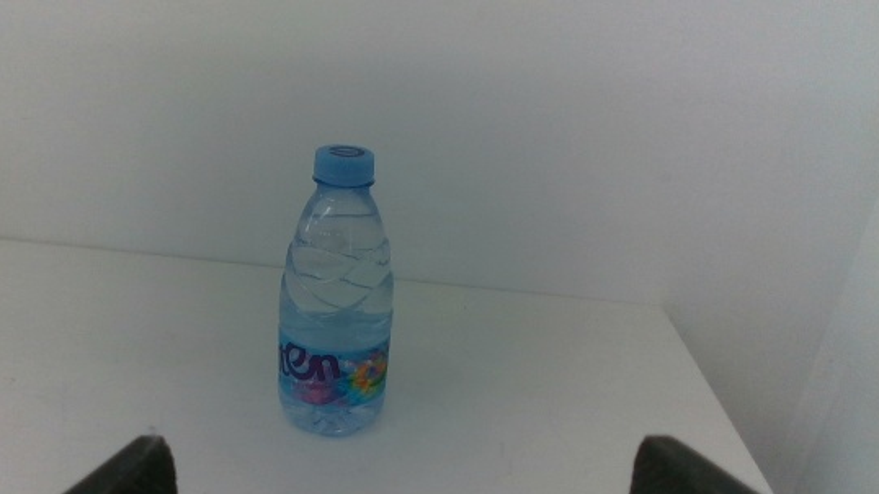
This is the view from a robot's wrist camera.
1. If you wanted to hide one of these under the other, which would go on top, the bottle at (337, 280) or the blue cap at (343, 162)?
The bottle.
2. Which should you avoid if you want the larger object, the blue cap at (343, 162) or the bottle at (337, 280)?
The blue cap.
